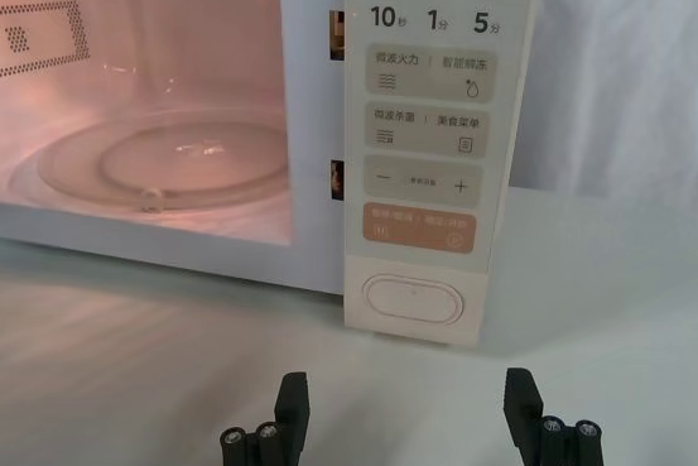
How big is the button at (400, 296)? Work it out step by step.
Actual span ≈ 5.6 cm
Opposite edges: (364, 291), (463, 306)
Span in pixels = √((463 − 364)² + (306 − 291)²) = 100 px
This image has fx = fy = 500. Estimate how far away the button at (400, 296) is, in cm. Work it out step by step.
Distance from the camera = focal length × actual span ÷ span in pixels = 500 × 5.6 ÷ 100 = 28.0 cm
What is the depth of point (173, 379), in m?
0.28
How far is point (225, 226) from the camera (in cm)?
33.6
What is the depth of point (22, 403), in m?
0.26
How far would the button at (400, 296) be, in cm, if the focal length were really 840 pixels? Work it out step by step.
Distance from the camera = focal length × actual span ÷ span in pixels = 840 × 5.6 ÷ 100 = 47.0 cm
